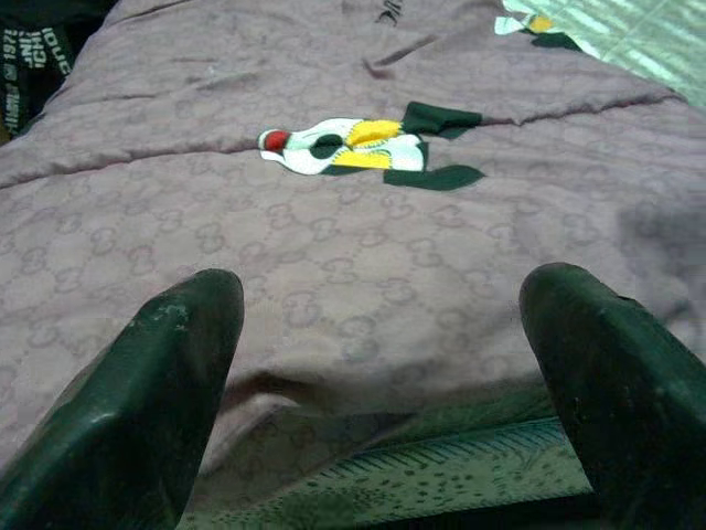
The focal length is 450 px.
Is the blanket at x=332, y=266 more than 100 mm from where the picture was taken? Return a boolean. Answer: True
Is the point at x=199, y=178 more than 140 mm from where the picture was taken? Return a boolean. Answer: True
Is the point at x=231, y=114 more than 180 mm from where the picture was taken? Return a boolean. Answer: True
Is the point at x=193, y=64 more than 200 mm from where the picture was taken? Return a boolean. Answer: True
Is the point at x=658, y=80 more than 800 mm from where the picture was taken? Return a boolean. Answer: False
